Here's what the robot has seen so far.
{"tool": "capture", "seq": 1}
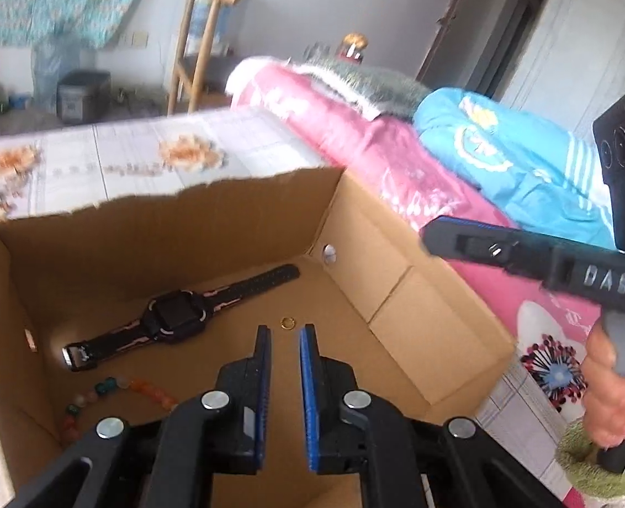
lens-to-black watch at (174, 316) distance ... 0.243 m
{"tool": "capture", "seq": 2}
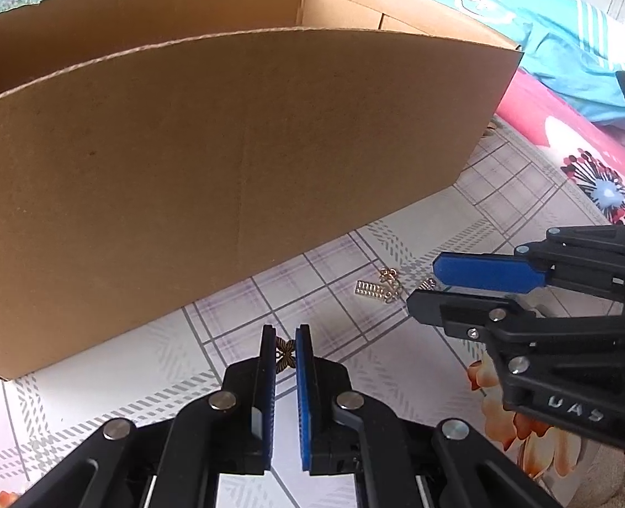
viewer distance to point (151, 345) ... 0.126 m
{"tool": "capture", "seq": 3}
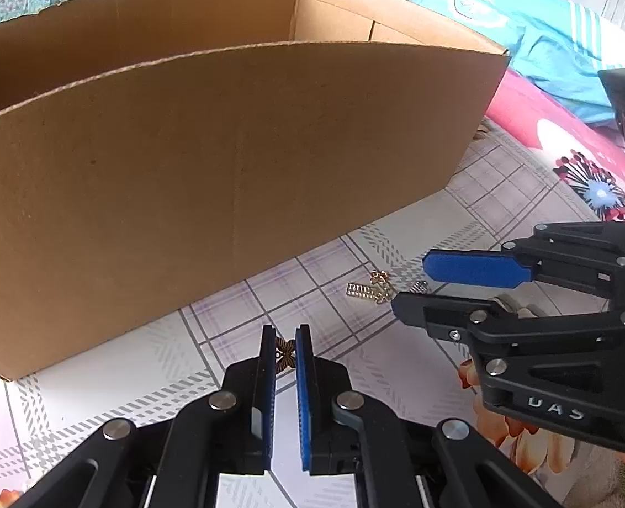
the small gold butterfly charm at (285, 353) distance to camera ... 0.133 m
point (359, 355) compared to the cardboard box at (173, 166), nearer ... the cardboard box at (173, 166)
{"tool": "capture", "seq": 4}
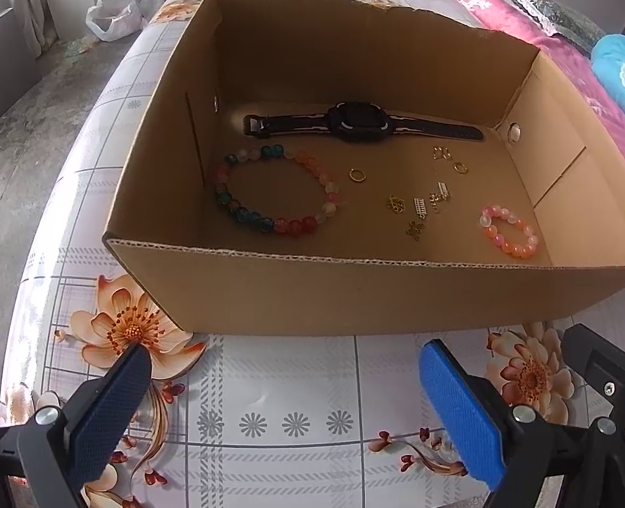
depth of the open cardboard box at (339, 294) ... 0.124 m
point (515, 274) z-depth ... 0.111 m
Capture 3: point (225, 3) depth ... 0.224 m
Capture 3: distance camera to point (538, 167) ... 0.258 m
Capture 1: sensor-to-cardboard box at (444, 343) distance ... 0.245 m
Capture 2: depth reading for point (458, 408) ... 0.133 m
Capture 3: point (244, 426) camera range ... 0.071 m
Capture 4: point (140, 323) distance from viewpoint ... 0.184 m
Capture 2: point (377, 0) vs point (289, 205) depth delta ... 0.072 m
